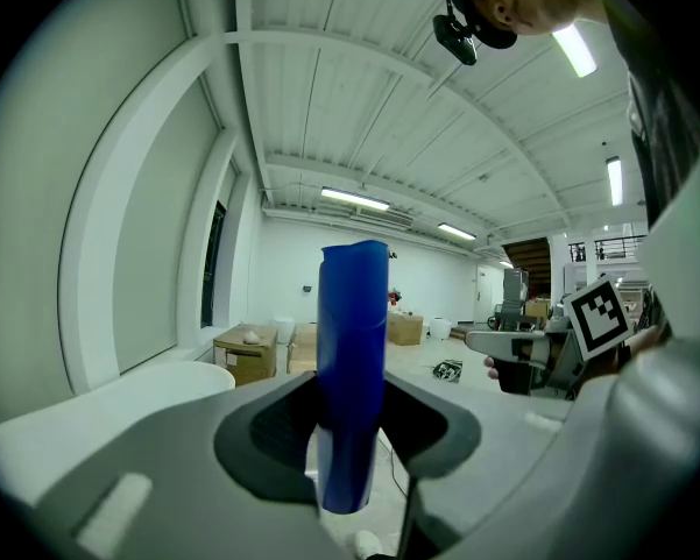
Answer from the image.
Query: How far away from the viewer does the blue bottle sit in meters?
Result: 0.08 meters
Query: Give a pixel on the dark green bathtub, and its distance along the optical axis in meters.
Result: Not in frame
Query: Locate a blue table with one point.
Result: Blue table not found
